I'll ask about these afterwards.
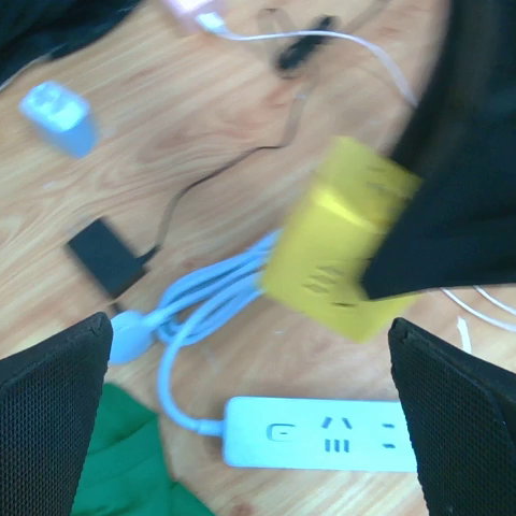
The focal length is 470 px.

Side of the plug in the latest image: left.
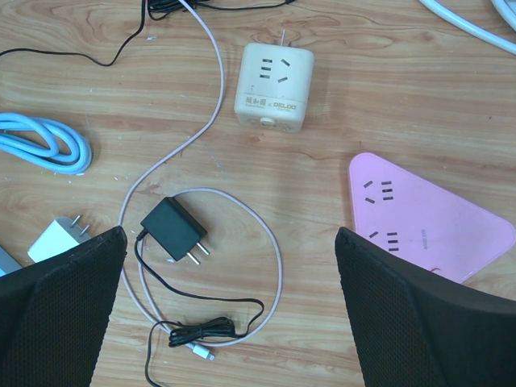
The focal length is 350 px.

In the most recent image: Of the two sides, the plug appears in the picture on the left.
